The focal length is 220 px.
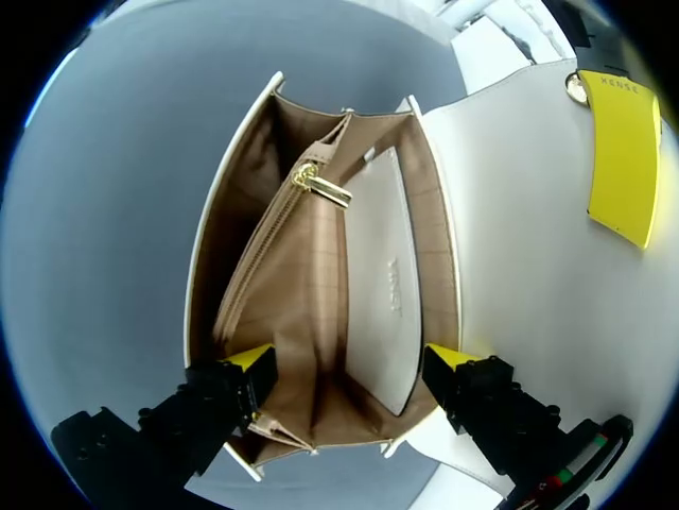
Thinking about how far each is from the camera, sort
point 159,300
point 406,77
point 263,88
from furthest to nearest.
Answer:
point 406,77, point 263,88, point 159,300

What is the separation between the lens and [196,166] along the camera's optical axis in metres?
0.15

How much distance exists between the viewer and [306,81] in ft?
0.60

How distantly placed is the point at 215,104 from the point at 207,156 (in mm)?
62

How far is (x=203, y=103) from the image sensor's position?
0.469 ft

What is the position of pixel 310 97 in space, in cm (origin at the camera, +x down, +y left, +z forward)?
(-17.5, 4.3, 18.7)

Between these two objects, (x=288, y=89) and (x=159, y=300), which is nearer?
(x=159, y=300)

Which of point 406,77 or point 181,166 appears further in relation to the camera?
point 406,77

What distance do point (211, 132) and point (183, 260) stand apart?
0.388ft

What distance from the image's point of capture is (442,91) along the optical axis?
270 millimetres

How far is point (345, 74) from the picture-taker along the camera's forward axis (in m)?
0.20

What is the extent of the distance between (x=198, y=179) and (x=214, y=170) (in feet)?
0.05

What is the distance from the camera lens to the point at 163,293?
13.8 centimetres

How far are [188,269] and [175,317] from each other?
43mm

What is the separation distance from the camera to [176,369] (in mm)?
139

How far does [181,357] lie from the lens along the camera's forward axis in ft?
0.47

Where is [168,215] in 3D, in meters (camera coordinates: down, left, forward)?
(-0.041, 0.153, 0.140)

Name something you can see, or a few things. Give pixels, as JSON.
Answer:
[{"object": "white flat panel", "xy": [377, 276]}, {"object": "zip pocket", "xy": [286, 276]}]
